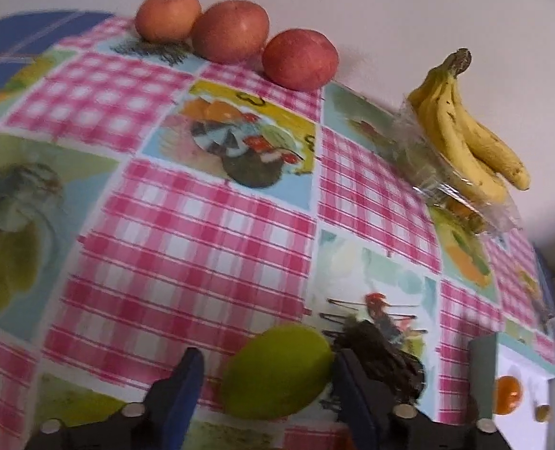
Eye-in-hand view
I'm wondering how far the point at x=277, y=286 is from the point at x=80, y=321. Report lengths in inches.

4.0 in

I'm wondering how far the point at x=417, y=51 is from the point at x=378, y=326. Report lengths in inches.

13.3 in

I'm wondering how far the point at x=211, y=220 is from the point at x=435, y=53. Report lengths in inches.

13.9 in

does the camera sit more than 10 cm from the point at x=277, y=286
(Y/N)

Y

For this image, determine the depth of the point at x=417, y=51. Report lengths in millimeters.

295 mm

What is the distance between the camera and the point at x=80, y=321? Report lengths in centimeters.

10.4 cm

